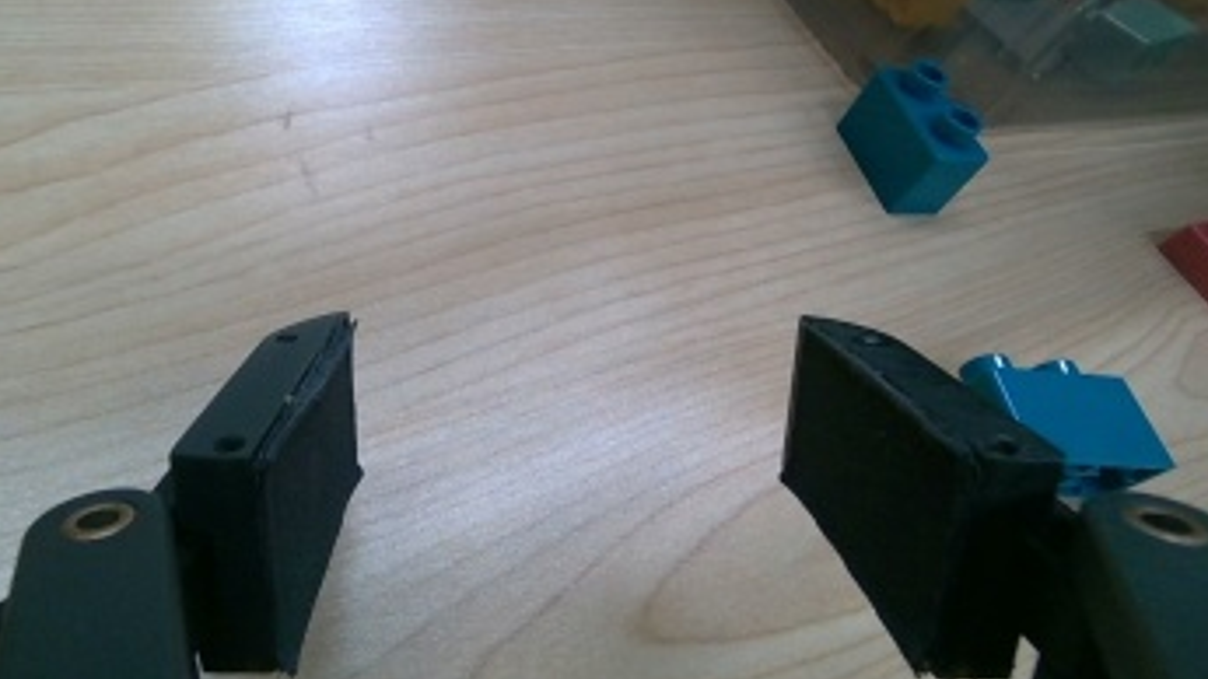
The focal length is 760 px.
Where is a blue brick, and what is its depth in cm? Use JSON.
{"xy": [908, 127], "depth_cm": 17.7}
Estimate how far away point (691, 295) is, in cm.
15.5
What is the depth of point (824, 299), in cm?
16.3
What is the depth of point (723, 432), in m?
0.138
